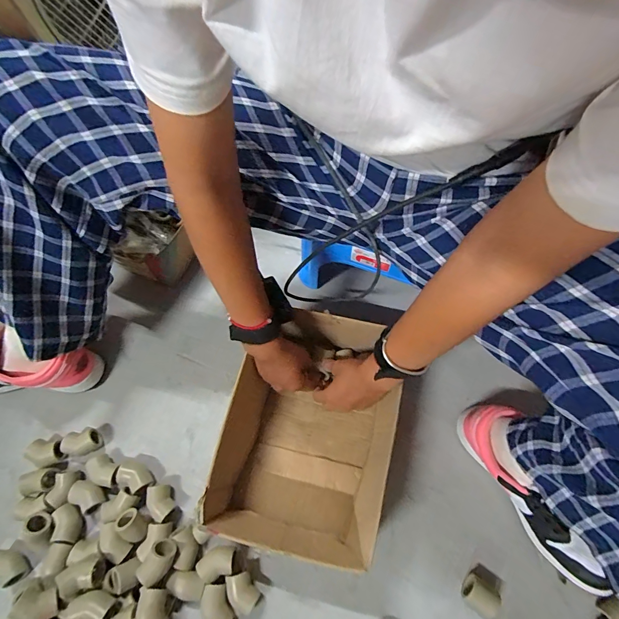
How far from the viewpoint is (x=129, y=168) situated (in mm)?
381

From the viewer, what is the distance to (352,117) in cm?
22.8

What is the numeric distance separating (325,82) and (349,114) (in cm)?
2.6

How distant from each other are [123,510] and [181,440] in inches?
4.76

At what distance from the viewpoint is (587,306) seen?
263 millimetres

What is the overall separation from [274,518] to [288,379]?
8.41 inches

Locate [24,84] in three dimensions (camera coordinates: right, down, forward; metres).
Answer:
(-0.275, -0.217, 0.348)

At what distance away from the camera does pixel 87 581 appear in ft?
1.56

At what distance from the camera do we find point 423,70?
18.6 centimetres

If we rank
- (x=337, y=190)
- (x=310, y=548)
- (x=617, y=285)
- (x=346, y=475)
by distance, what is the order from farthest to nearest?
1. (x=346, y=475)
2. (x=310, y=548)
3. (x=337, y=190)
4. (x=617, y=285)

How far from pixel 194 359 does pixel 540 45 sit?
616 mm

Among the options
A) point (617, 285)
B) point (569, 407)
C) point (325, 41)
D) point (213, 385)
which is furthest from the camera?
point (213, 385)

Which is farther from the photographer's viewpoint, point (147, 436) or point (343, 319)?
point (147, 436)

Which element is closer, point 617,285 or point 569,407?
point 617,285

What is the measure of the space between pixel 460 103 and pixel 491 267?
0.12 m

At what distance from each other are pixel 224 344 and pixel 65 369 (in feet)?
0.81

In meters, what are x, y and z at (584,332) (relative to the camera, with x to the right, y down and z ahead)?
(0.202, 0.017, 0.264)

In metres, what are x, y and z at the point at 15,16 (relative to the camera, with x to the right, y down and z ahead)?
(-0.758, -0.754, 0.929)

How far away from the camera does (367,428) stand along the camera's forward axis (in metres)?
0.57

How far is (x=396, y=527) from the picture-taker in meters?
0.55

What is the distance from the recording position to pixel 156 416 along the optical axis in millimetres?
613

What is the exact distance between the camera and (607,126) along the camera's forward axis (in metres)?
0.17

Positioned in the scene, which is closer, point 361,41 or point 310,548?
point 361,41
